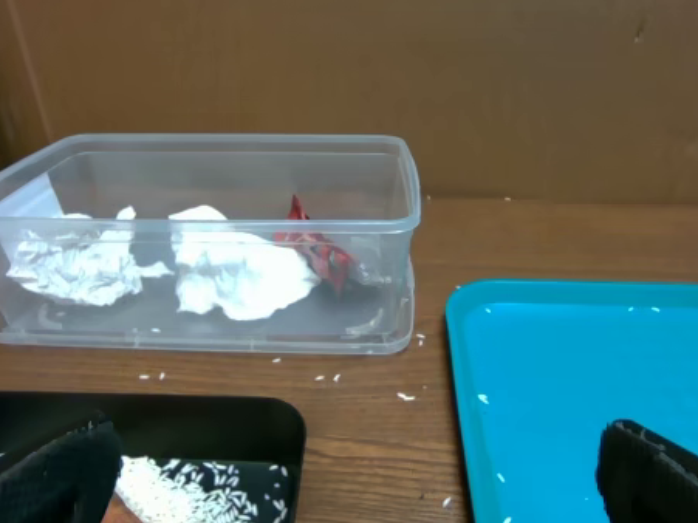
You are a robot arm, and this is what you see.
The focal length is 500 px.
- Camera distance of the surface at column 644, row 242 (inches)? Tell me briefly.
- 19.8 inches or so.
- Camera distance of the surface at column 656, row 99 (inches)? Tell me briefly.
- 20.7 inches or so.
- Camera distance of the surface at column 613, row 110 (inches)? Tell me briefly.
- 21.1 inches or so.
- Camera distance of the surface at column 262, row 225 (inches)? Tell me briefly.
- 12.2 inches or so.
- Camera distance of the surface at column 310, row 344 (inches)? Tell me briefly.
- 14.3 inches or so.
